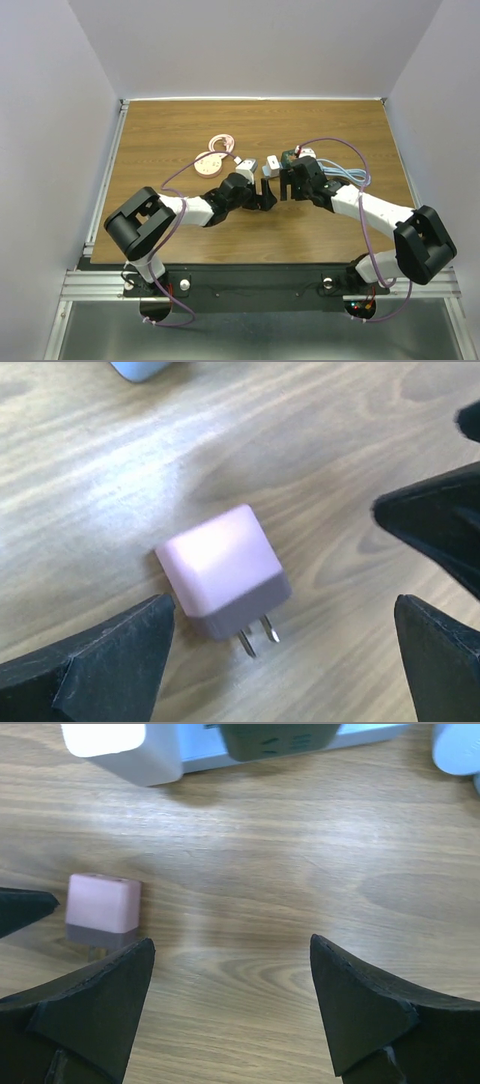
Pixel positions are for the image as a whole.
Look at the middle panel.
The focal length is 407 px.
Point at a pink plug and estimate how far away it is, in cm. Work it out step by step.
Location: (225, 573)
Opposite edges: (185, 611), (280, 563)
Apparent size = √((280 − 185)² + (611 − 563)²) = 106 px
True size ≈ 4.3 cm
Distance = focal length × true size ÷ apparent size = 407 × 4.3 ÷ 106 = 16.5 cm
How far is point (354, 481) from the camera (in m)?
0.23
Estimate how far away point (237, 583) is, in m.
0.16
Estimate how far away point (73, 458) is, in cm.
15.6
